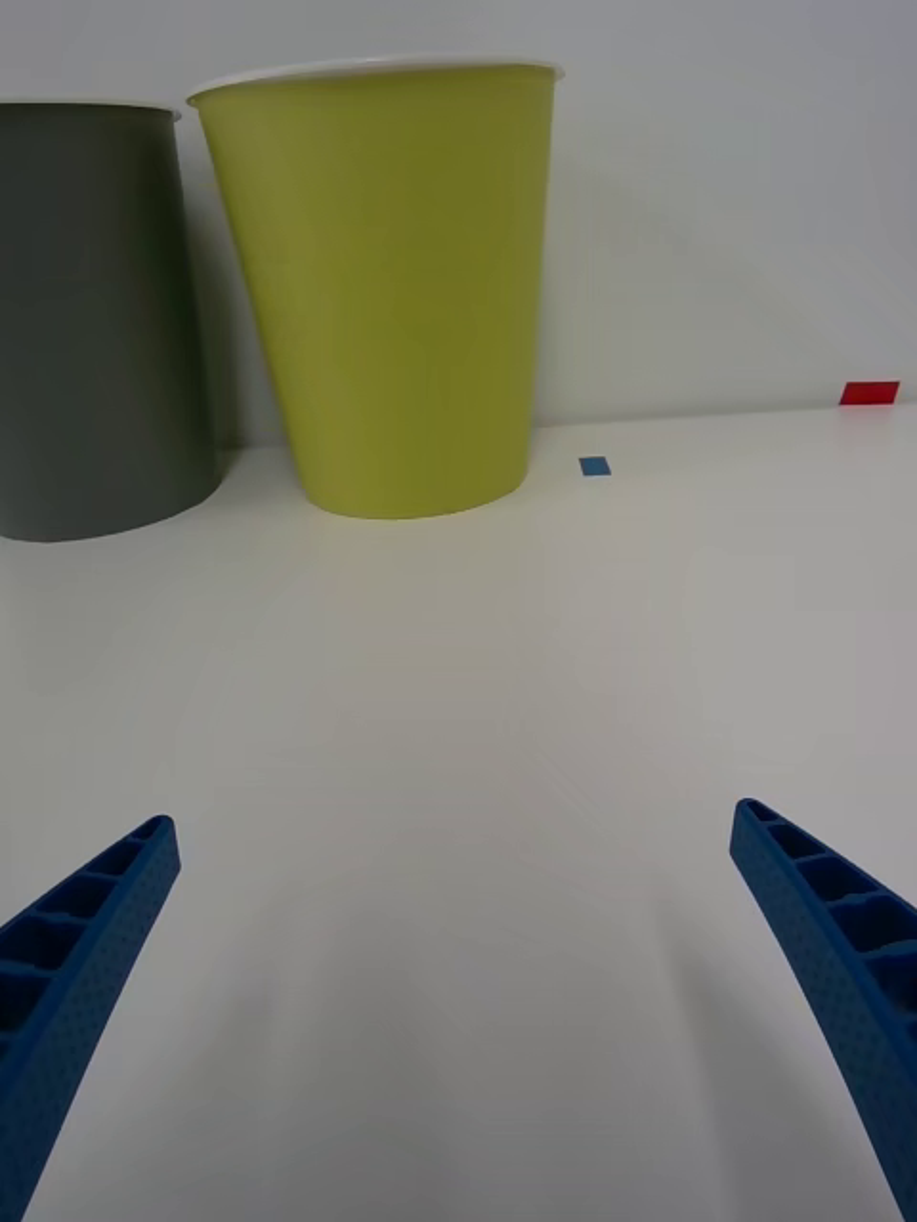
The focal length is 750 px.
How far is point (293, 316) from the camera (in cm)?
41.1
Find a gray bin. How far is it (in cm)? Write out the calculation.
Location: (86, 325)
Edge pixels: (111, 105), (111, 533)
Span in the image = 533 - 105 = 428 px
Real span ≈ 23.5 cm
Distance = focal length × real span / span in the image = 750 × 23.5 / 428 = 41.2 cm
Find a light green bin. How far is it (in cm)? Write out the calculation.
Location: (392, 289)
Edge pixels: (374, 67), (382, 518)
Span in the image = √((382 - 374)² + (518 - 67)²) = 451 px
Real span ≈ 22.8 cm
Distance = focal length × real span / span in the image = 750 × 22.8 / 451 = 37.9 cm
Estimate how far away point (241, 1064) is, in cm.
17.9
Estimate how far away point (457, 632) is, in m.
0.344
